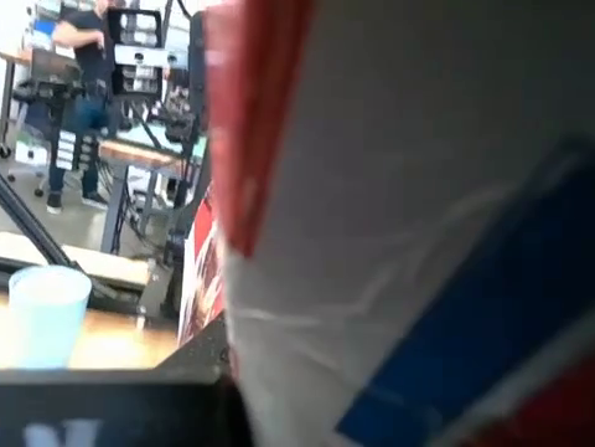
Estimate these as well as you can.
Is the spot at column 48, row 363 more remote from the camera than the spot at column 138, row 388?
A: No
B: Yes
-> B
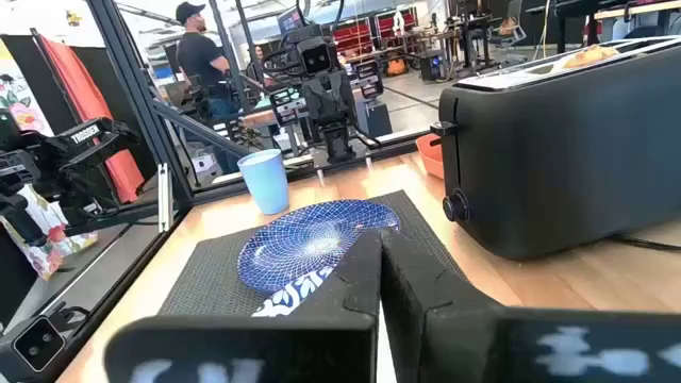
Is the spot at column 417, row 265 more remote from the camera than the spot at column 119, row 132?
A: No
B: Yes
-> A
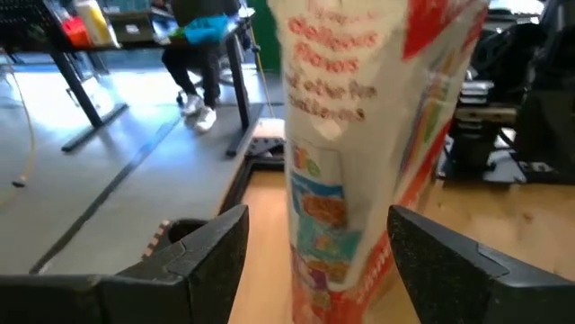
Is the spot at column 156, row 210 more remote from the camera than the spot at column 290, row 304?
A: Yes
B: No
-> A
